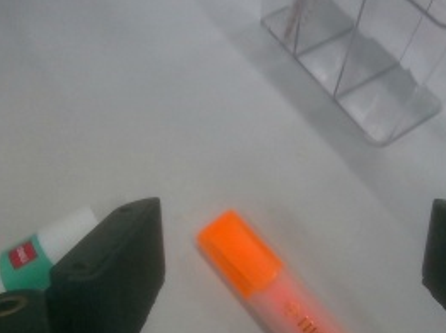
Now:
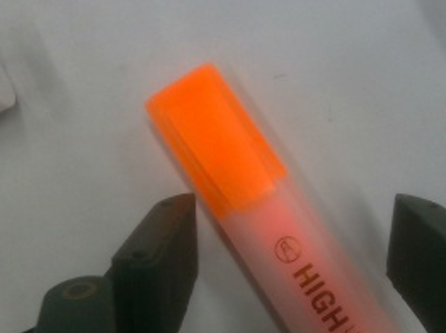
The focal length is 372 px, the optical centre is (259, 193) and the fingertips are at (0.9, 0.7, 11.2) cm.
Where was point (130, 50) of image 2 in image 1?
[181, 207]
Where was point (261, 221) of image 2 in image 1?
[273, 294]
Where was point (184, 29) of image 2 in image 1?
[212, 192]
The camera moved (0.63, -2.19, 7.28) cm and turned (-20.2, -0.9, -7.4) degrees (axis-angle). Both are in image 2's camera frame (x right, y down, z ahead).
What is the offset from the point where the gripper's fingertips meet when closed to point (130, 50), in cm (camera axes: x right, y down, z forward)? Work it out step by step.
Same point in image 1: (181, 207)
Lens distortion: small
With the camera's turn undone = (181, 207) rotated by (20.2, 0.9, 7.4) degrees = (191, 62)
Shift in x = 191 - 130 = 61 px
Pixels from centre = 191 - 259 = -68 px
Depth = (focal length * move right - pixels from centre * move ahead) / shift = (372 * 0.63 - (-68) * 7.28) / 61 = (234.36 - (-495.04)) / 61 = 729.4 / 61 = 12.0 cm
Right of the camera = (x - centre x) * depth / focal length = (130 - 259) * 12.0 / 372 = -4.2 cm
Down from the camera = (y - centre y) * depth / focal length = (50 - 193) * 12.0 / 372 = -4.6 cm
Offset = (right, down, depth) - fingertips = (-4.2, -4.6, 12.0) - (0.9, 0.7, 11.2) = (-5.1, -5.3, 0.8) cm
If I closed now, would that point be between the fingertips? no
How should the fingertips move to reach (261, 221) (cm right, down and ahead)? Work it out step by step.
Same point in image 1: (273, 294)
Lens distortion: small
With the camera's turn undone = (273, 294) rotated by (20.2, 0.9, 7.4) degrees = (274, 162)
Shift in y = 162 - 221 = -59 px
Pixels from centre = 162 - 193 = -31 px
Depth = (focal length * move down - pixels from centre * move ahead) / shift = (372 * (-2.19) - (-31) * 7.28) / (-59) = (-814.68 - (-225.68)) / (-59) = -589 / (-59) = 10.0 cm
Right of the camera = (x - centre x) * depth / focal length = (261 - 259) * 10.0 / 372 = 0.1 cm
Down from the camera = (y - centre y) * depth / focal length = (221 - 193) * 10.0 / 372 = 0.8 cm
Offset = (right, down, depth) - fingertips = (0.1, 0.8, 10.0) - (0.9, 0.7, 11.2) = (-0.8, 0.1, -1.2) cm
If I closed now, would that point be between the fingertips? yes
